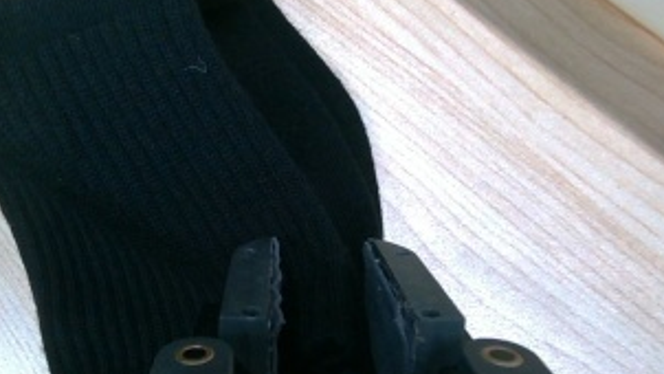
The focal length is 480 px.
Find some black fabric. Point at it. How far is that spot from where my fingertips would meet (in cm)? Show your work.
Where the fingertips would meet: at (318, 276), depth ≈ 11.2 cm
Black fabric: at (157, 117), depth ≈ 10.5 cm
Forward = object depth - fingertip depth = 10.5 - 11.2 = -0.7 cm
Right of the fingertips ≈ -3.6 cm
Down from the fingertips ≈ -3.5 cm
Straight-line distance = √(forward² + right² + down²) = √((-0.7)² + (-3.6)² + (-3.5)²) = 5.1 cm
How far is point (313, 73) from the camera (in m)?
0.119
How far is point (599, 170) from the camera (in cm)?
12.1
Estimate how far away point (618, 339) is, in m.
0.115
